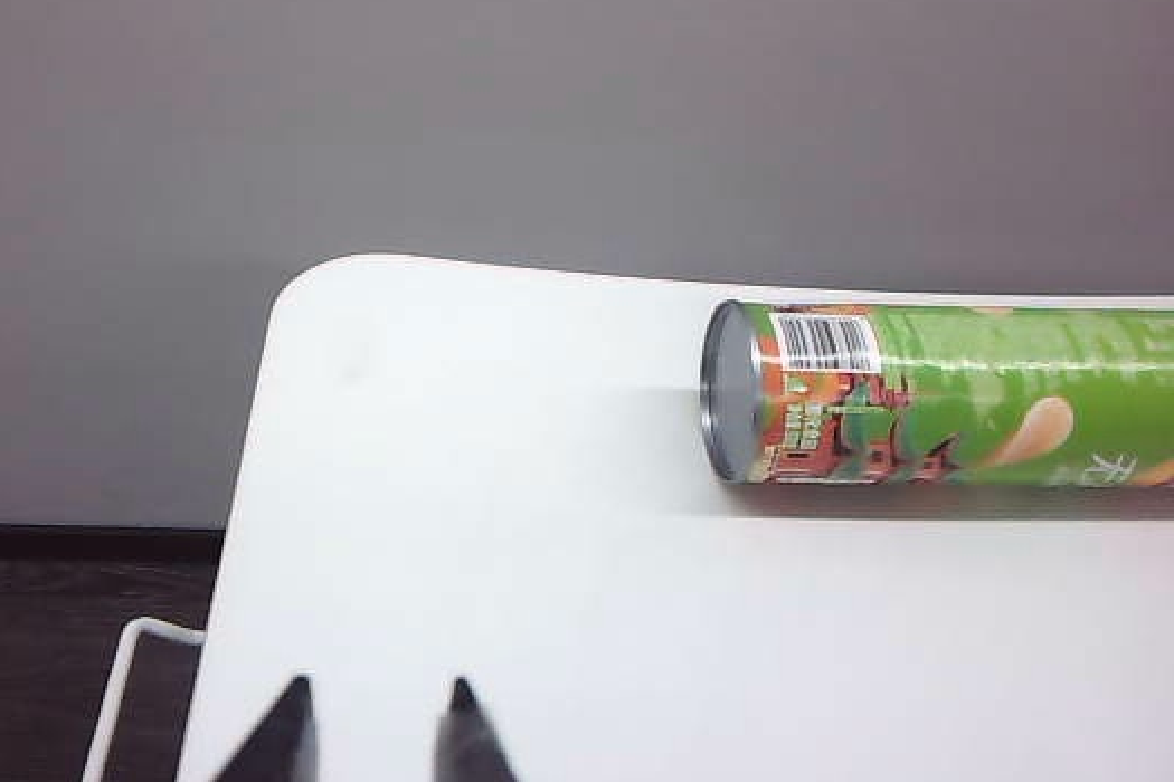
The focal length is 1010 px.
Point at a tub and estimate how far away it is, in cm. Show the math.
Position in the image: (951, 396)
Edge pixels: (936, 482), (938, 307)
Span in pixels = sqrt((938 - 936)^2 + (482 - 307)^2) = 175 px
Actual span: about 6.0 cm
Distance = focal length * actual span / span in pixels = 1010 * 6.0 / 175 = 34.6 cm
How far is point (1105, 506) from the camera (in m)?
0.389
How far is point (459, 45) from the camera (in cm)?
76.6
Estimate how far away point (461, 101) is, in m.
0.798
